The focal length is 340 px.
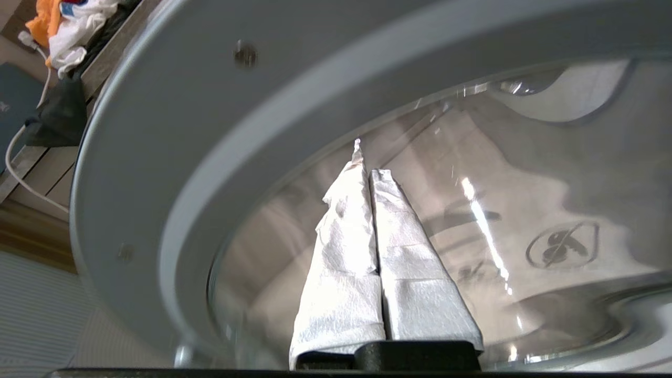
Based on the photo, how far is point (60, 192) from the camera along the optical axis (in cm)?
111.3

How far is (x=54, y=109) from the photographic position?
921 millimetres
